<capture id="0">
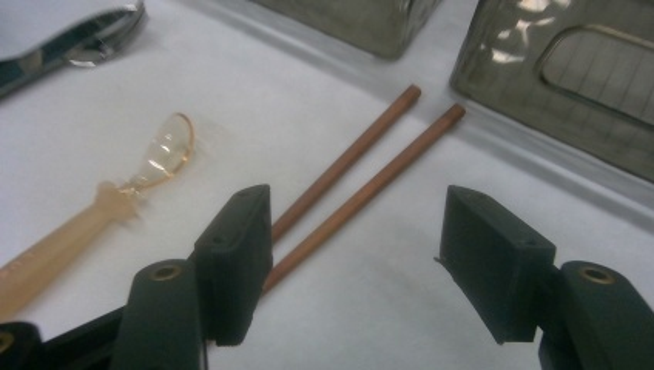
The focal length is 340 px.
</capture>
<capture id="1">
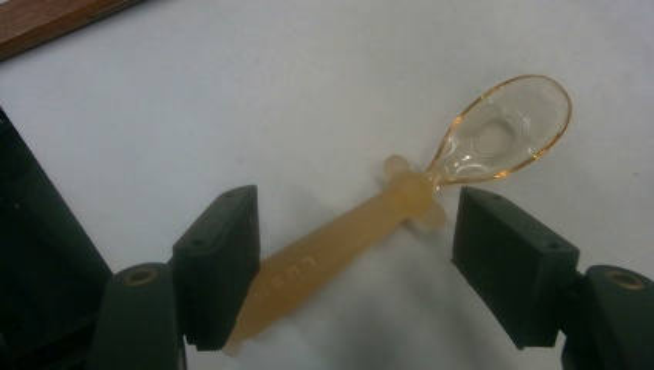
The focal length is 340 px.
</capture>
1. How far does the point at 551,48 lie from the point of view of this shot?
About 124 millimetres.
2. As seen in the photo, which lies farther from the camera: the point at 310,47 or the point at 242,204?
The farther one is the point at 310,47.
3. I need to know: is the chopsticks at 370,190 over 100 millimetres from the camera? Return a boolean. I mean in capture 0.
True
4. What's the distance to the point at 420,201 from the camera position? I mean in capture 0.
The camera is 163 millimetres from the point at 420,201.
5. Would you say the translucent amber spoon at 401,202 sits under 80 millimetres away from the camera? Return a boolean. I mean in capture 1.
False
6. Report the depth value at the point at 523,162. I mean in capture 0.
The point at 523,162 sits about 167 millimetres away.
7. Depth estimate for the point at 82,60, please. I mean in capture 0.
That's 211 millimetres.
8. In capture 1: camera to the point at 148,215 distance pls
119 millimetres or so.
